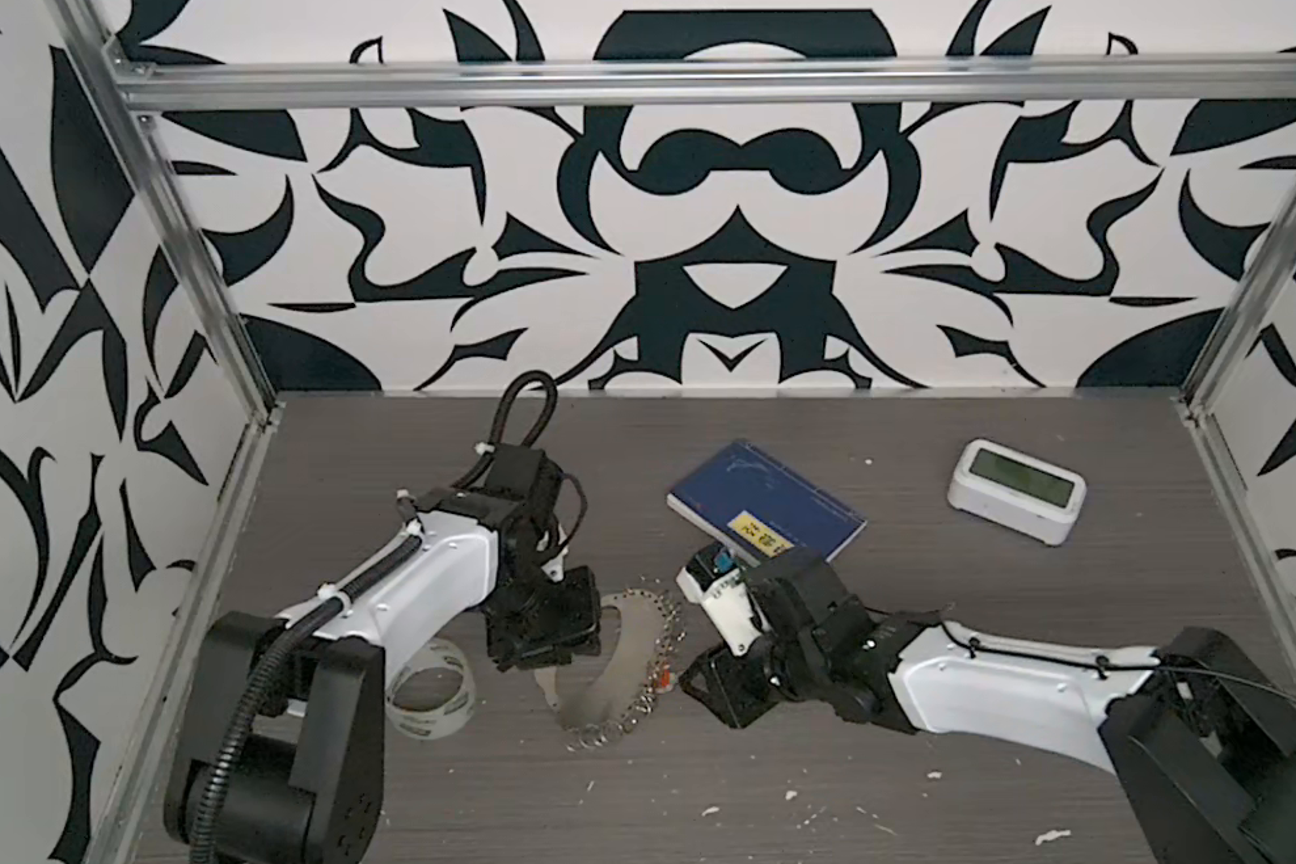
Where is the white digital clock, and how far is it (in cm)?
(1042, 500), 107.2 cm
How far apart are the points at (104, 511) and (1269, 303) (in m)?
1.259
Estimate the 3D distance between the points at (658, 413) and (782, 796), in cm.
52.1
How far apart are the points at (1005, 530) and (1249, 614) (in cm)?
26.5
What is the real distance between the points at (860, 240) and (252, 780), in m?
0.855
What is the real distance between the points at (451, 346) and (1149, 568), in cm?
85.0
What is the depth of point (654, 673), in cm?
97.7
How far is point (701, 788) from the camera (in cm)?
91.6
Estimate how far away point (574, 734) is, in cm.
94.1
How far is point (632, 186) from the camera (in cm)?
105.5
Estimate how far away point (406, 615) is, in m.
0.588
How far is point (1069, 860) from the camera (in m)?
0.874
